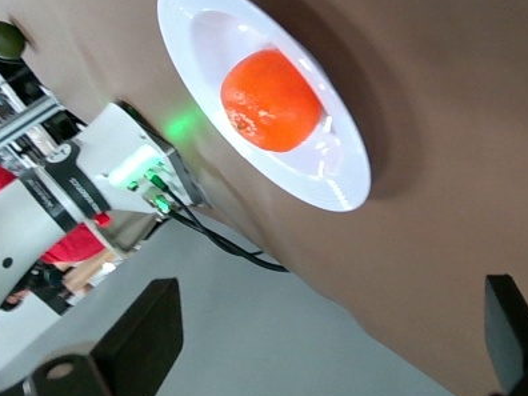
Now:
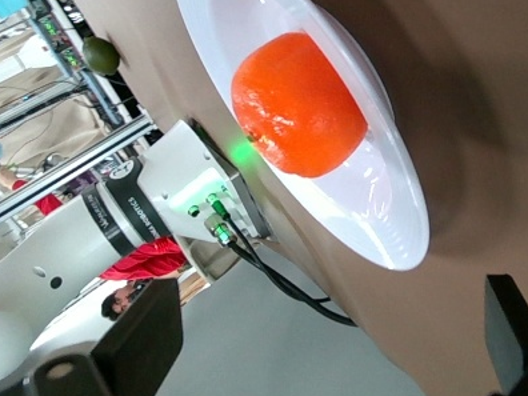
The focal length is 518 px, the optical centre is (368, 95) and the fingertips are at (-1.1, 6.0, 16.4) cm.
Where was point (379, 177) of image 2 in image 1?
[329, 148]
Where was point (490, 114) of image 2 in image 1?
[408, 105]
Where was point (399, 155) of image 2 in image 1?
[354, 135]
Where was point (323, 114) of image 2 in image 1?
[295, 108]
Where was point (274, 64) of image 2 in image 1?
[257, 74]
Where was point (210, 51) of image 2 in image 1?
[182, 57]
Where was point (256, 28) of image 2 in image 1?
[226, 42]
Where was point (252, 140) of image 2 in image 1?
[239, 128]
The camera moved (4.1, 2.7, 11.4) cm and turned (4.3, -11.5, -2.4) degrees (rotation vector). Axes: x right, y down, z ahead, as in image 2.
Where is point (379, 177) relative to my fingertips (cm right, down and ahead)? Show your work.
In image 1: (329, 148)
Lens distortion: small
With the camera's turn undone = (329, 148) rotated by (-4.3, 11.5, 2.4) degrees = (430, 189)
Shift in x = 430 - 379 = 51 px
Pixels from centre = 430 - 368 = 62 px
Depth = (focal length · move right - pixels from centre · move ahead) / shift = (518 · 4.1 - 62 · 11.4) / 51 = (2123.8 - 706.8) / 51 = 1417 / 51 = 27.8 cm
Right of the camera = (x - centre x) · depth / focal length = (379 - 368) · 27.8 / 518 = 0.6 cm
Down from the camera = (y - centre y) · depth / focal length = (177 - 95) · 27.8 / 518 = 4.4 cm
From the fingertips = (right, down, depth) - fingertips = (0.6, 4.4, 27.8) - (-1.1, 6.0, 16.4) = (1.7, -1.6, 11.4) cm
Between the fingers? no
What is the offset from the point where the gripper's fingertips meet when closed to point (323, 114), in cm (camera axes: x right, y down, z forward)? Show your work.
In image 1: (295, 108)
Lens distortion: small
With the camera's turn undone = (295, 108) rotated by (-4.3, 11.5, 2.4) degrees = (398, 146)
Shift in x = 398 - 323 = 75 px
Pixels from centre = 398 - 368 = 30 px
Depth = (focal length · move right - pixels from centre · move ahead) / shift = (518 · 4.1 - 30 · 11.4) / 75 = (2123.8 - 342) / 75 = 1781.8 / 75 = 23.8 cm
Right of the camera = (x - centre x) · depth / focal length = (323 - 368) · 23.8 / 518 = -2.1 cm
Down from the camera = (y - centre y) · depth / focal length = (114 - 95) · 23.8 / 518 = 0.9 cm
From the fingertips = (right, down, depth) - fingertips = (-2.1, 0.9, 23.8) - (-1.1, 6.0, 16.4) = (-1.0, -5.1, 7.4) cm
Between the fingers? no
